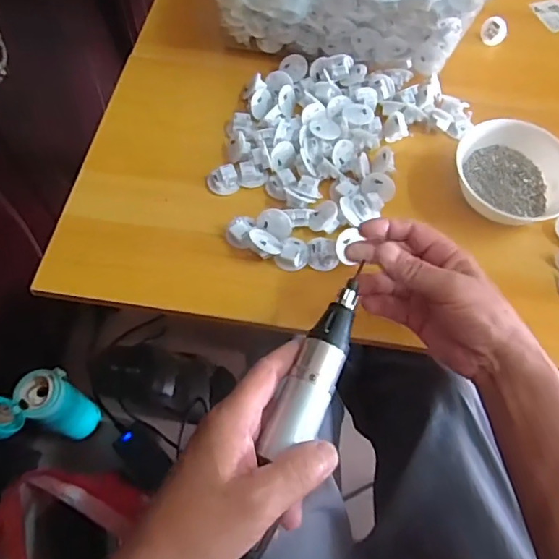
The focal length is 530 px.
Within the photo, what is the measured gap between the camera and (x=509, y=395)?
381 mm

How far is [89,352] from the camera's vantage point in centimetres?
91.3

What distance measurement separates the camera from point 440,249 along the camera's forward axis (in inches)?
16.39

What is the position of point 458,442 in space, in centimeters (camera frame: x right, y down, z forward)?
(16.7, 14.7, 52.3)

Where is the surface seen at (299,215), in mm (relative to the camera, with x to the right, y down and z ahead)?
(20, -63, 494)

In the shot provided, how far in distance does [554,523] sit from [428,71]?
435 mm

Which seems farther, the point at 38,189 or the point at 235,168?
the point at 38,189

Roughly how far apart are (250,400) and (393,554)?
24.5 centimetres

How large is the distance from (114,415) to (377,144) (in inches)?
24.81

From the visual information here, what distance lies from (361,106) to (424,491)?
37.2 cm

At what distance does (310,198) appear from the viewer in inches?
19.80

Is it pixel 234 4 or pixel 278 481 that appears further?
pixel 234 4

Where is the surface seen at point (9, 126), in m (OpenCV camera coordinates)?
(-0.327, -0.189, 0.629)

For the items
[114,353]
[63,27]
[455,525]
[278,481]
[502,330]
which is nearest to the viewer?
[278,481]

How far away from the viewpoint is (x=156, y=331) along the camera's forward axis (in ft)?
3.114

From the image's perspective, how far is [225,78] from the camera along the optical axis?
57.7 cm

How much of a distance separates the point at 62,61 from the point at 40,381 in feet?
1.435

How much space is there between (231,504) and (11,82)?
0.546 metres

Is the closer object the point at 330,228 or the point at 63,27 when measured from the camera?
the point at 330,228

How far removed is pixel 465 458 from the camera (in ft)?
1.694

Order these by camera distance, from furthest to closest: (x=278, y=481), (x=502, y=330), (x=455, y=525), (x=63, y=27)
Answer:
(x=63, y=27), (x=455, y=525), (x=502, y=330), (x=278, y=481)

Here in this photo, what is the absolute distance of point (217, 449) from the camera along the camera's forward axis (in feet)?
1.072

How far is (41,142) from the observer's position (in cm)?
71.6
